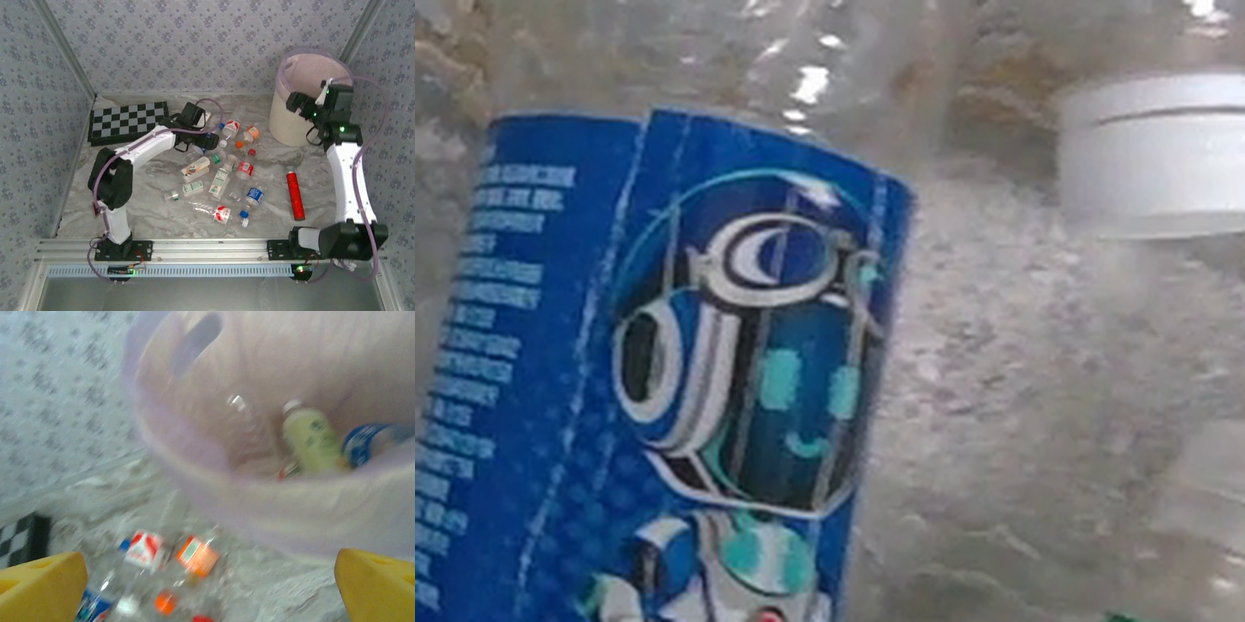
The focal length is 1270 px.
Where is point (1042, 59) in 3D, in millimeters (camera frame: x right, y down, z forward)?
(35, -42, 209)

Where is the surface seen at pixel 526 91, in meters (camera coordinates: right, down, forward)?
(-0.037, -0.027, 0.152)

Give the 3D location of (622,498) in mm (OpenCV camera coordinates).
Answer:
(-22, 20, 138)

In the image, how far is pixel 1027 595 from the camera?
0.20 m

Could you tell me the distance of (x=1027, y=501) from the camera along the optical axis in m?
0.20

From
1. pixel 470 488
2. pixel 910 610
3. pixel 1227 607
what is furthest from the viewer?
pixel 910 610

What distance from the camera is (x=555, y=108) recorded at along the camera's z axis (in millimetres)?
148

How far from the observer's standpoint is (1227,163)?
0.16 m

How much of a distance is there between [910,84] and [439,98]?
0.262 ft

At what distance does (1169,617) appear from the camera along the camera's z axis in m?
0.17

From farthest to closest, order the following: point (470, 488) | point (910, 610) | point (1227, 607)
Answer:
point (910, 610)
point (1227, 607)
point (470, 488)

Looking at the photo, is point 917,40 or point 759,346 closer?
point 759,346

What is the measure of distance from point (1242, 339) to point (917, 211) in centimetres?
5.8

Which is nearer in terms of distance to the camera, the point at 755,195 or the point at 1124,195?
the point at 755,195

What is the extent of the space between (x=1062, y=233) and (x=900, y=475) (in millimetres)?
47

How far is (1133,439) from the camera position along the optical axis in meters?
0.21

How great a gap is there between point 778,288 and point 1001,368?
7.0 centimetres

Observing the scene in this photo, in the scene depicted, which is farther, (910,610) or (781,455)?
(910,610)

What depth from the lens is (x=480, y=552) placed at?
13.9 centimetres

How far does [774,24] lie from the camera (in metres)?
0.15

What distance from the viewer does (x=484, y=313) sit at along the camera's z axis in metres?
0.15

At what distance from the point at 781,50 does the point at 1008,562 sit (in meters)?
0.10

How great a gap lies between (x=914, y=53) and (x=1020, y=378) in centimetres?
6.4
